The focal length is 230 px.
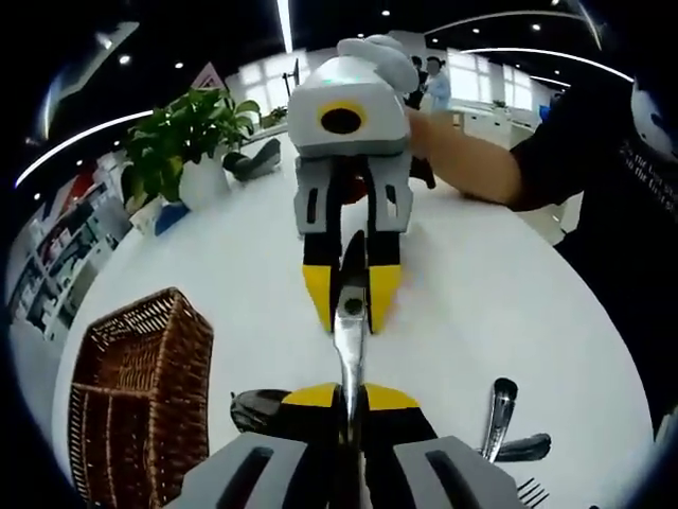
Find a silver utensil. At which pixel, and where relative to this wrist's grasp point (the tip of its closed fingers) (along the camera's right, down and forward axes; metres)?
[350, 355], offset (0.002, -0.002, 0.006)

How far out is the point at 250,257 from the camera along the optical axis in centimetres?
24.7

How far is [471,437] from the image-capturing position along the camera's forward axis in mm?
89

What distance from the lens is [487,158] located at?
0.218 meters

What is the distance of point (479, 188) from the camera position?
24.2 cm

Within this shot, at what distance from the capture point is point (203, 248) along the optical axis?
292 millimetres

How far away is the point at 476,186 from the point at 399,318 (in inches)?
8.32

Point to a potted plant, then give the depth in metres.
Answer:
[180,143], 0.297 metres

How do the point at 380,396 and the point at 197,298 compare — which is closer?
the point at 380,396

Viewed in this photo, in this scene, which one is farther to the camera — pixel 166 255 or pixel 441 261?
pixel 166 255

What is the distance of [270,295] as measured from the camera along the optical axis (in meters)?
0.197

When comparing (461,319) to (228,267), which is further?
(228,267)

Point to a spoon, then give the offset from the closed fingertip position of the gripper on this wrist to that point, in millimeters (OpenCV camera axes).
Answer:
(498, 408), offset (90, 29, -30)

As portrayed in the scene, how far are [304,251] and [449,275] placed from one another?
0.121 m

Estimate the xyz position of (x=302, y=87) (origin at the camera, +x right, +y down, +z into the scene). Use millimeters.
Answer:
(-26, -100, 86)

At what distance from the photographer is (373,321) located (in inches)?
5.86

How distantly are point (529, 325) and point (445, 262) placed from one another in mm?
94

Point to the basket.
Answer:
(138, 392)

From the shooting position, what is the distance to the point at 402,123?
10.7 cm

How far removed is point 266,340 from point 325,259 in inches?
3.16

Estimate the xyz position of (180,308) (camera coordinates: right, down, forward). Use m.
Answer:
(-0.133, 0.025, 0.136)
